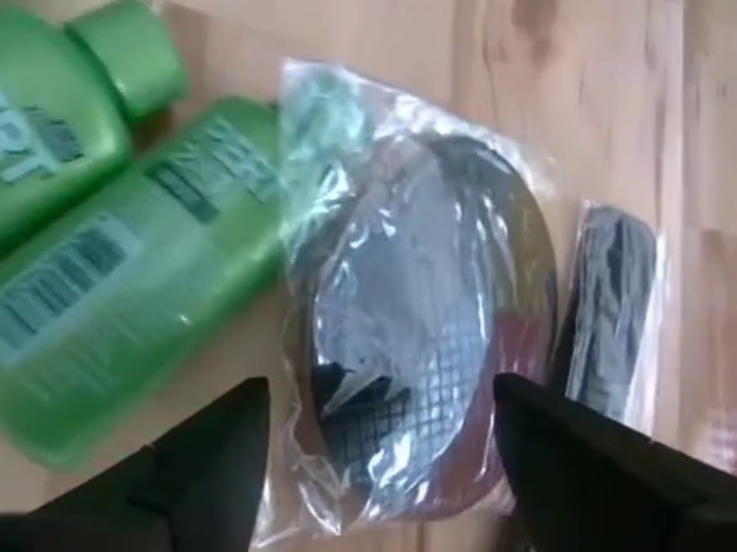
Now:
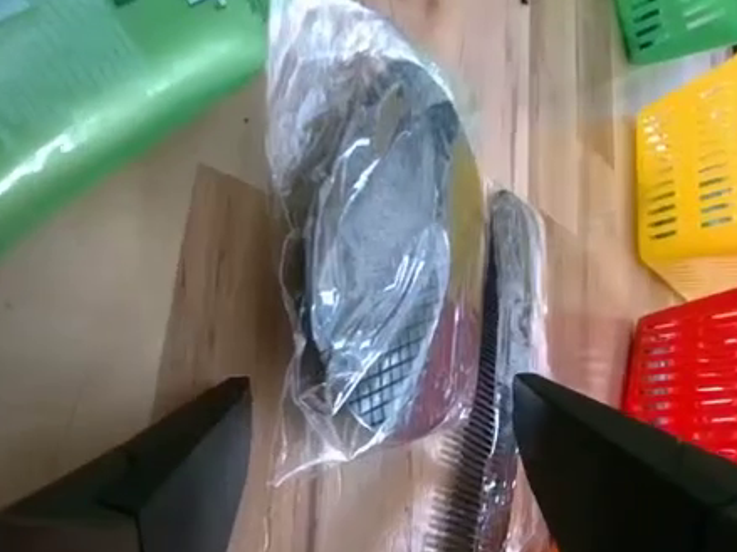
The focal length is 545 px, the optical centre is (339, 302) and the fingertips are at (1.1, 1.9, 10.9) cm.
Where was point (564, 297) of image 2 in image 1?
out of view
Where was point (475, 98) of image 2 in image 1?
[602, 130]
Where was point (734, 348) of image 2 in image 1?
out of view
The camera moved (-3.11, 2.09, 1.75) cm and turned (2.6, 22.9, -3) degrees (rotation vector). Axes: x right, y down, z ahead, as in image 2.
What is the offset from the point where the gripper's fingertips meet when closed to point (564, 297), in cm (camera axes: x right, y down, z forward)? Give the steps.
Match in image 1: out of view, so can't triangulate
Depth ≈ 21.0 cm
Right of the camera = (x − centre x) × depth / focal length = (564 − 339) × 21.0 / 545 = 8.7 cm
Down from the camera = (y − centre y) × depth / focal length = (297 − 302) × 21.0 / 545 = -0.2 cm
Offset = (right, down, depth) − fingertips = (8.7, -0.2, 21.0) − (1.1, 1.9, 10.9) = (7.6, -2.1, 10.1) cm
If I closed now, would that point be between the fingertips? no
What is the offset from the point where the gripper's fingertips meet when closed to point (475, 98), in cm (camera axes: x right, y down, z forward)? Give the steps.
Match in image 1: (602, 130)
Lens distortion: small
With the camera's turn undone = (602, 130) rotated by (-2.6, -22.9, 3) degrees = (372, 180)
Parallax in x = 372 − 475 = -103 px
Pixels from centre = 372 − 339 = 33 px
Depth = (focal length × move right − pixels from centre × move ahead) / parallax = (545 × (-3.11) − 33 × 1.75) / (-103) = (-1694.95 − 57.75) / (-103) = -1752.7 / (-103) = 17.0 cm
Right of the camera = (x − centre x) × depth / focal length = (475 − 339) × 17.0 / 545 = 4.2 cm
Down from the camera = (y − centre y) × depth / focal length = (98 − 302) × 17.0 / 545 = -6.4 cm
Offset = (right, down, depth) − fingertips = (4.2, -6.4, 17.0) − (1.1, 1.9, 10.9) = (3.1, -8.3, 6.1) cm
If I closed now, would that point be between the fingertips? no
